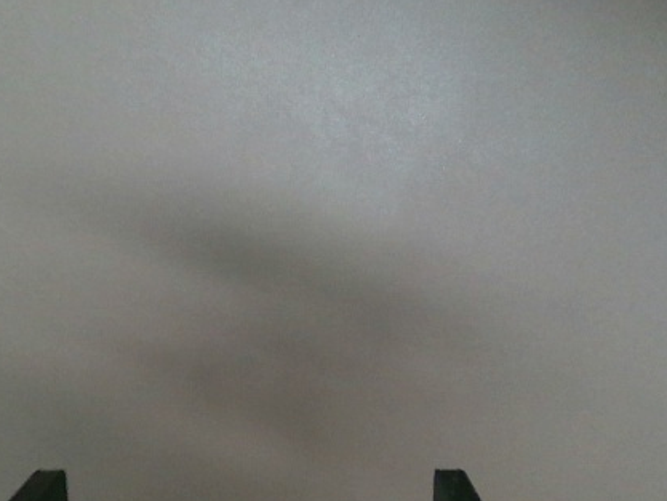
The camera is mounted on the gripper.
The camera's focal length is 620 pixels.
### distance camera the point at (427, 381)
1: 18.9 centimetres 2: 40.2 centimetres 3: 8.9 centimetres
2

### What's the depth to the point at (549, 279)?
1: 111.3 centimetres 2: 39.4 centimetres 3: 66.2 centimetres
2

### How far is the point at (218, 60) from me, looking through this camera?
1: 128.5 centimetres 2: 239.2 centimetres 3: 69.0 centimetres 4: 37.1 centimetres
4

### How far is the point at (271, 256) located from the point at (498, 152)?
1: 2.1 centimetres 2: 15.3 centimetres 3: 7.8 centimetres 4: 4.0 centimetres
2

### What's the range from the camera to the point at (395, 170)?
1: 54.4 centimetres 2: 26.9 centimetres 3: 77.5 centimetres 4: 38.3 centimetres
4

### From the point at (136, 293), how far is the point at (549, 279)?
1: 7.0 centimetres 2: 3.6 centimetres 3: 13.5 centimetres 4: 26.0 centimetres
4

